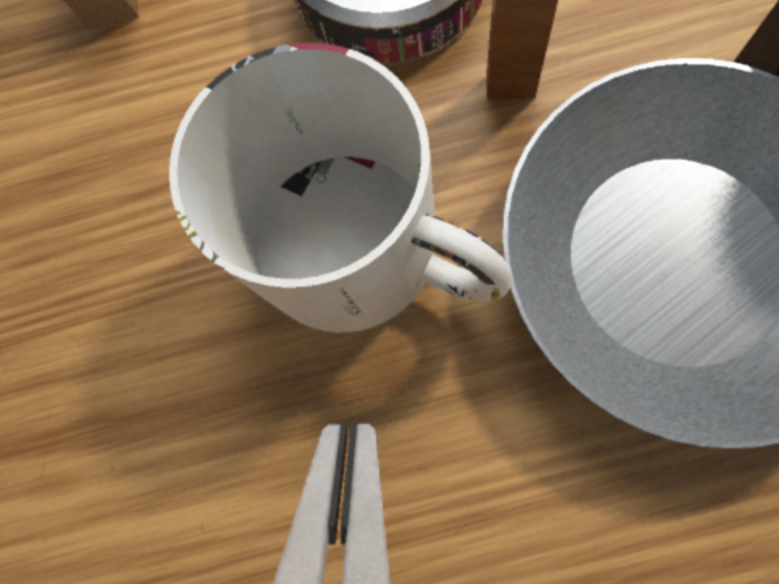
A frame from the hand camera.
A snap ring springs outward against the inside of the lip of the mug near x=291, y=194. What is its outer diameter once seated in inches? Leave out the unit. 2.7
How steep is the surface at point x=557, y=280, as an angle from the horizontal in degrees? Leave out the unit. 43
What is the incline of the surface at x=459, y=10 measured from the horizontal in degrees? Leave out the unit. 90
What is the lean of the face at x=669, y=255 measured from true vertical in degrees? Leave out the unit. 90
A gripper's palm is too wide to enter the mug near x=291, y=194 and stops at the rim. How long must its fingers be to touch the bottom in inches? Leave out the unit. 3.2
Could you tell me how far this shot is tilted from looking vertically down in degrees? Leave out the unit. 13
